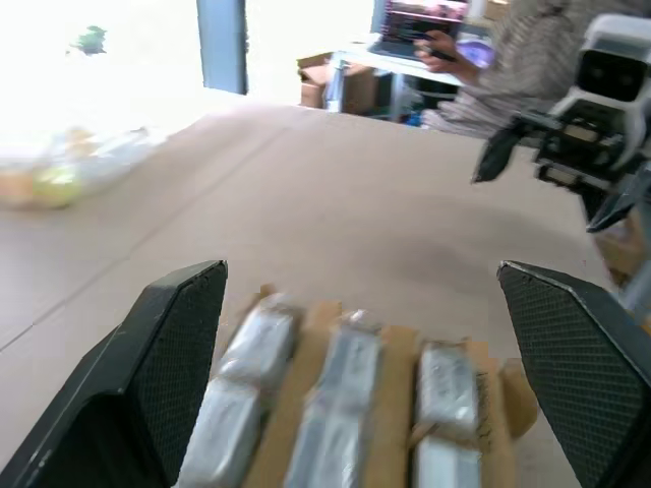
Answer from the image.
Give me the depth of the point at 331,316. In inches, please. Depth: 9.6 inches.
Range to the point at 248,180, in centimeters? Maybe 45.7 centimeters.
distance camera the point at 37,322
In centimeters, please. 26.6 centimeters or so.
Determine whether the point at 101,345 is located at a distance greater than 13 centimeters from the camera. nope
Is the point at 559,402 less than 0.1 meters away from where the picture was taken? yep
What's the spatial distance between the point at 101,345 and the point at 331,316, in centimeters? That's roughly 18.6 centimeters.
